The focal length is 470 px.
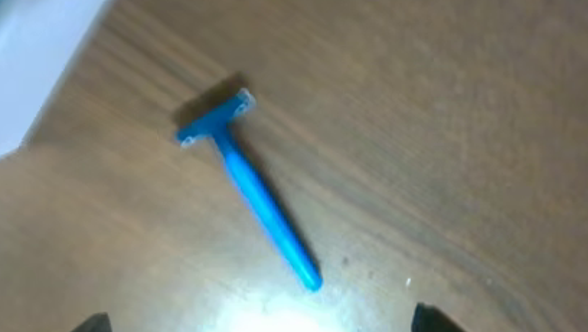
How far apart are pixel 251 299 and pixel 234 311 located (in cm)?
1.2

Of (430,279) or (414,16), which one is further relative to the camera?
(430,279)

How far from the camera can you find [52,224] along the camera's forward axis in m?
0.24

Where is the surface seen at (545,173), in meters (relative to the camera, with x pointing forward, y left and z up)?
(0.263, -0.133, -0.004)

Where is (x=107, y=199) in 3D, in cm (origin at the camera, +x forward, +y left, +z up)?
(24.2, 10.1, -1.8)

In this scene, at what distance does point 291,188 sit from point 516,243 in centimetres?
13.0

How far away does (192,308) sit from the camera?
0.26 m

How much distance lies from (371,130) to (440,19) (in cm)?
6.3

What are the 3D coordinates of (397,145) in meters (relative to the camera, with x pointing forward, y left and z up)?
(0.251, -0.053, 0.011)

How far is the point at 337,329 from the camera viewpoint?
0.28 metres

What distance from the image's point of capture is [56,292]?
25.3 centimetres

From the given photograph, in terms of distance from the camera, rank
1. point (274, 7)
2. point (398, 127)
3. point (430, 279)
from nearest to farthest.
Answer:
1. point (274, 7)
2. point (398, 127)
3. point (430, 279)

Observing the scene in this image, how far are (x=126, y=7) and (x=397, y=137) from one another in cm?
15.1

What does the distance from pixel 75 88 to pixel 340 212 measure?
0.15 metres

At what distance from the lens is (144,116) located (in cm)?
23.3

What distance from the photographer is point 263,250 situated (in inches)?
10.19

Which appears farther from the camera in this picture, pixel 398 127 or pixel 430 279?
pixel 430 279

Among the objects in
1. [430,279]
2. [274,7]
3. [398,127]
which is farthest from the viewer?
[430,279]

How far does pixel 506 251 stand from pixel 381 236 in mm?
72

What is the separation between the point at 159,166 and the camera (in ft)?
0.79

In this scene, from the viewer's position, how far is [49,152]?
233 millimetres

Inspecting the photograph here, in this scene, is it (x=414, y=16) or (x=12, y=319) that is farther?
(x=12, y=319)

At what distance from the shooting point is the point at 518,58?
0.24 metres
